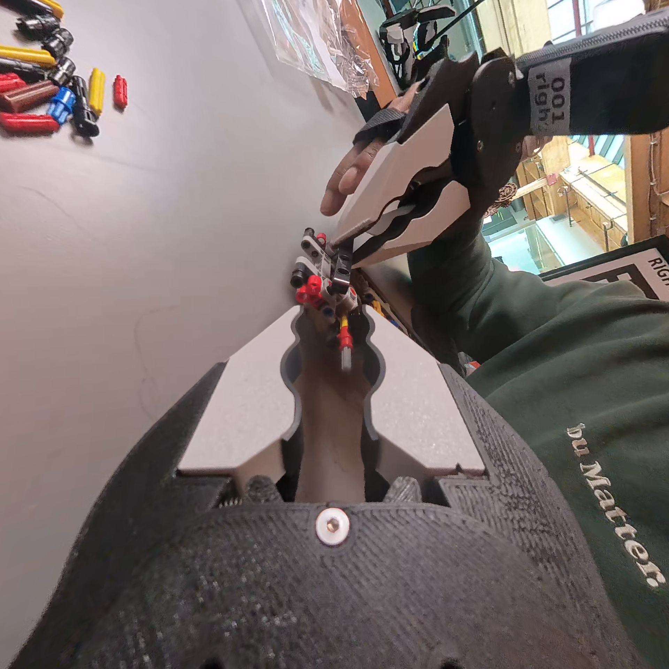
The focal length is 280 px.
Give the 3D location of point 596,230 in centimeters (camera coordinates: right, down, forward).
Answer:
(461.6, -184.0, 494.8)

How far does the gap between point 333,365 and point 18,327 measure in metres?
0.159

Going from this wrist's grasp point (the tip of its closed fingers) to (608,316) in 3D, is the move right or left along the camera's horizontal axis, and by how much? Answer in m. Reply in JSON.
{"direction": "right", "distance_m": 0.312}

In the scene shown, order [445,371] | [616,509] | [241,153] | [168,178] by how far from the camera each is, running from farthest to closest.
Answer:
[616,509], [241,153], [168,178], [445,371]

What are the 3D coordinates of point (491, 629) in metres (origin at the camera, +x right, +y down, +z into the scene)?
(0.022, 0.042, 0.040)

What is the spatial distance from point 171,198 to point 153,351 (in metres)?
0.079

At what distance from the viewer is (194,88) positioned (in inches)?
6.89

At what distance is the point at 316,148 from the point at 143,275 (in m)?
0.265

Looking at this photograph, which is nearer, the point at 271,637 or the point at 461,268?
the point at 271,637

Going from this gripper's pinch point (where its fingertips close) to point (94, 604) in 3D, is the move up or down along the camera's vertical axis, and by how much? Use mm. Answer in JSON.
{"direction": "down", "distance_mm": 57}

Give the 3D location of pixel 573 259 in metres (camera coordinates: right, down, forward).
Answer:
(4.141, -1.308, 4.866)

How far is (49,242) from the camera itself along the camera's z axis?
9.4 cm

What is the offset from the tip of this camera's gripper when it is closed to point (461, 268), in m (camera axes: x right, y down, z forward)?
(0.173, -0.075, 0.229)

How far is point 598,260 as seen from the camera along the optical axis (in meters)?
0.693

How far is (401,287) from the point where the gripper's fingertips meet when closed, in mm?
280

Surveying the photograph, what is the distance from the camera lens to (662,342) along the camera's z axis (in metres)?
0.276

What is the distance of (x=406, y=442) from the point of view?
2.72 inches

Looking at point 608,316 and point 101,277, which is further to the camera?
point 608,316

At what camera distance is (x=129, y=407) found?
99 millimetres

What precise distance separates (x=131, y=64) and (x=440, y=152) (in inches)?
6.73

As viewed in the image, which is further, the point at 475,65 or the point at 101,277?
the point at 475,65

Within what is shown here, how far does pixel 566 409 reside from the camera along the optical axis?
0.939 feet

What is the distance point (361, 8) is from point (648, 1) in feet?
16.236

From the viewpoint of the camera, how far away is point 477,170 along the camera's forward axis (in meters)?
0.186

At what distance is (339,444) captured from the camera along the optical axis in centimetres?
18.8

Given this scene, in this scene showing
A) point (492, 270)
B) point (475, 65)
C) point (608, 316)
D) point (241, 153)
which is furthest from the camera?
point (492, 270)
